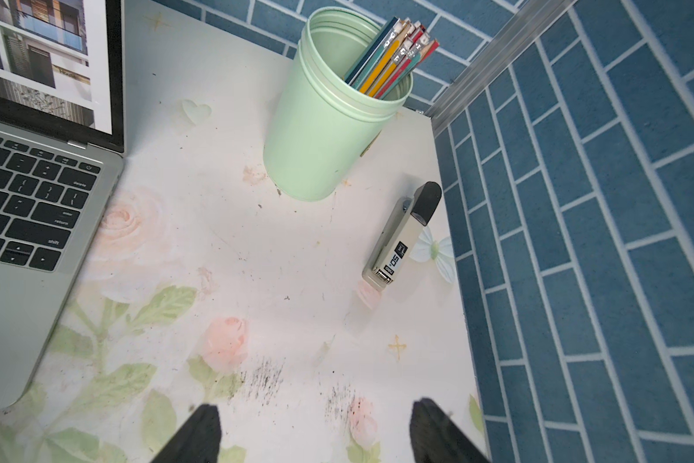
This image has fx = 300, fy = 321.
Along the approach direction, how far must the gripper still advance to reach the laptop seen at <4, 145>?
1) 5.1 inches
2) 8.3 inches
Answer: 2
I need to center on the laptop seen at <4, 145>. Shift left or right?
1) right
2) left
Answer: 2
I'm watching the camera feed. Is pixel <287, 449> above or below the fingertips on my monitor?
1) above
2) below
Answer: 2
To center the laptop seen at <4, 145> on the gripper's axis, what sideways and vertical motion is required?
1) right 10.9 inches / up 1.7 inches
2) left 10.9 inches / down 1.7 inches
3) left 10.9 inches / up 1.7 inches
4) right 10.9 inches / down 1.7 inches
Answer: 3
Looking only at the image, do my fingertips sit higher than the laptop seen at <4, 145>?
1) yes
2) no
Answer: 2
